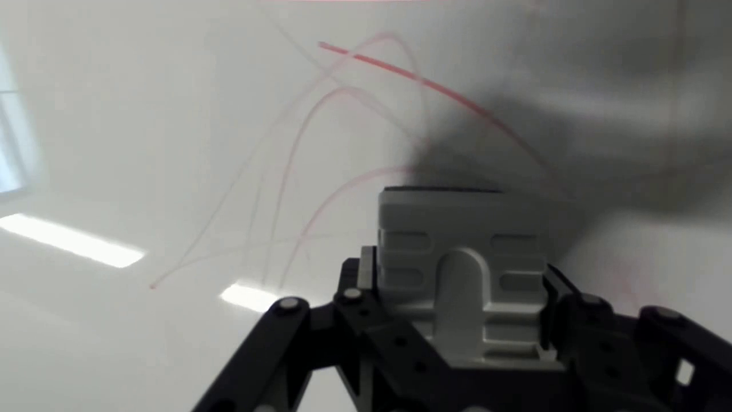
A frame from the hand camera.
camera range to the point at (299, 140): 19.4 centimetres
the bold red stroke at (437, 88) distance from viewpoint: 16.1 centimetres
the point at (545, 177) z distance from camera: 15.6 centimetres
the point at (22, 295) distance to camera: 34.4 centimetres
depth of the point at (182, 141): 22.3 centimetres
range the point at (299, 140) to the point at (182, 141): 7.7 centimetres
the point at (727, 303) depth from viewpoint: 14.6 centimetres
true distance the point at (727, 303) to the bold red stroke at (437, 88): 13.5 centimetres
